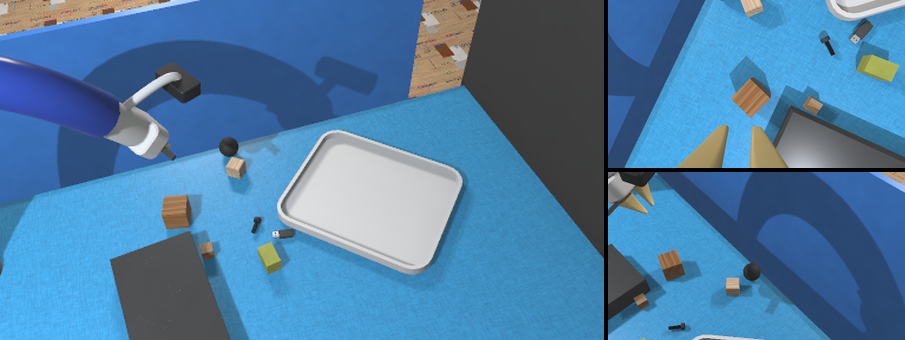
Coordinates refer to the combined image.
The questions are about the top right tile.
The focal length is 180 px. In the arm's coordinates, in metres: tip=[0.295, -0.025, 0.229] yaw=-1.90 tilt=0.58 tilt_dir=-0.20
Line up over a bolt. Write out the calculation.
Bolt: pixel (828, 44)
Where the gripper would land: (761, 91)
Gap right in the image ≈ 0.108 m
Gap up in the image ≈ 0.079 m
Image right, in the arm's axes = (cos(yaw), sin(yaw)) = (cos(-1.90), sin(-1.90)) = (-0.323, -0.946)
Image up, in the arm's axes = (-sin(yaw), cos(yaw)) = (0.946, -0.323)
Move = gap right × image right + gap up × image up = 0.108 × (-0.323, -0.946) + 0.079 × (0.946, -0.323) = (0.040, -0.128) m
New position = tip + move = (0.295, -0.025) + (0.040, -0.128) = (0.335, -0.153) m
Distance to move = √(0.040² + (-0.128)²) = 0.134 m
Lined up to begin with (within 0.02 m)? 0.134 ≥ 0.02, so no
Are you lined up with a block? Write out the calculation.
Block: pixel (751, 97)
Where the gripper would land: (761, 91)
Gap right in the image ≈ -0.017 m
Gap up in the image ≈ -0.010 m
Image right, in the arm's axes = (cos(yaw), sin(yaw)) = (cos(-1.90), sin(-1.90)) = (-0.323, -0.946)
Image up, in the arm's axes = (-sin(yaw), cos(yaw)) = (0.946, -0.323)
Move = gap right × image right + gap up × image up = -0.017 × (-0.323, -0.946) + (-0.010) × (0.946, -0.323) = (-0.004, 0.019) m
New position = tip + move = (0.295, -0.025) + (-0.004, 0.019) = (0.291, -0.006) m
Distance to move = √((-0.004)² + 0.019²) = 0.019 m
Lined up (within 0.02 m)? 0.019 < 0.02, so yes
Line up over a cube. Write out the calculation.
Cube: pixel (812, 105)
Where the gripper would land: (761, 91)
Gap right in the image ≈ 0.086 m
Gap up in the image ≈ -0.023 m
Image right, in the arm's axes = (cos(yaw), sin(yaw)) = (cos(-1.90), sin(-1.90)) = (-0.323, -0.946)
Image up, in the arm's axes = (-sin(yaw), cos(yaw)) = (0.946, -0.323)
Move = gap right × image right + gap up × image up = 0.086 × (-0.323, -0.946) + (-0.023) × (0.946, -0.323) = (-0.050, -0.074) m
New position = tip + move = (0.295, -0.025) + (-0.050, -0.074) = (0.245, -0.099) m
Distance to move = √((-0.050)² + (-0.074)²) = 0.089 m
Lined up to begin with (within 0.02 m)? 0.089 ≥ 0.02, so no
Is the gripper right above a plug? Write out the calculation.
Plug: pixel (861, 32)
Where the gripper would land: (761, 91)
Gap right in the image ≈ 0.161 m
Gap up in the image ≈ 0.101 m
Image right, in the arm's axes = (cos(yaw), sin(yaw)) = (cos(-1.90), sin(-1.90)) = (-0.323, -0.946)
Image up, in the arm's axes = (-sin(yaw), cos(yaw)) = (0.946, -0.323)
Move = gap right × image right + gap up × image up = 0.161 × (-0.323, -0.946) + 0.101 × (0.946, -0.323) = (0.044, -0.185) m
New position = tip + move = (0.295, -0.025) + (0.044, -0.185) = (0.339, -0.210) m
Distance to move = √(0.044² + (-0.185)²) = 0.190 m
Lined up (within 0.02 m)? 0.190 ≥ 0.02, so no
